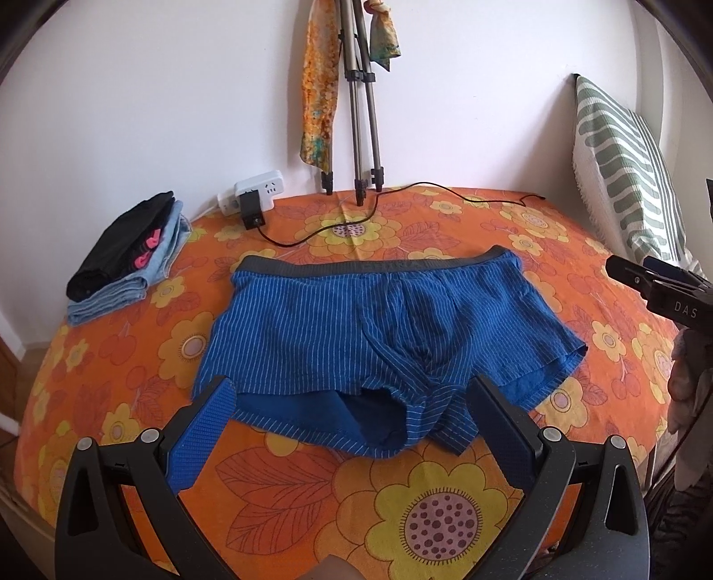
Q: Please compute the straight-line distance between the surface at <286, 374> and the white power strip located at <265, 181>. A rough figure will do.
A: About 0.37 metres.
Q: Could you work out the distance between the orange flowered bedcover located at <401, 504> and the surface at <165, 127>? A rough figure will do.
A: About 0.68 metres.
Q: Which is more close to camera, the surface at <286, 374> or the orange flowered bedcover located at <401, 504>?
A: The orange flowered bedcover located at <401, 504>.
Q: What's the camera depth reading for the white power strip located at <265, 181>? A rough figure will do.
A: About 0.45 metres.
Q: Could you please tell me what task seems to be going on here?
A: The gripper seems to be about to handle or fold a pair of blue striped shorts.
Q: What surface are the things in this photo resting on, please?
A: An orange floral cloth beside a white wall
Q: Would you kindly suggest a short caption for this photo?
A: Gripper reaching toward blue striped boxer shorts
